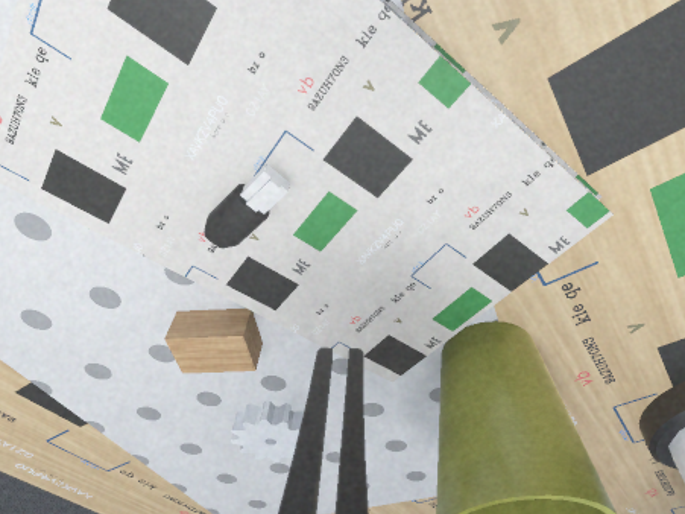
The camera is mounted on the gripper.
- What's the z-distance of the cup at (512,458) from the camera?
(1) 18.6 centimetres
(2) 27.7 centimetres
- 1
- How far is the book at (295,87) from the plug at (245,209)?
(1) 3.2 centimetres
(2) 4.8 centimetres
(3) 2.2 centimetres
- 2
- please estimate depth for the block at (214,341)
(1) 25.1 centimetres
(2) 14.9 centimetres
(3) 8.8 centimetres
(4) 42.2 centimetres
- 1
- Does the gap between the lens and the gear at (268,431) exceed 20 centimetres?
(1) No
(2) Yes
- 2
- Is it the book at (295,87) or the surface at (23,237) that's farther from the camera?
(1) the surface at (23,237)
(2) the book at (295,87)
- 1
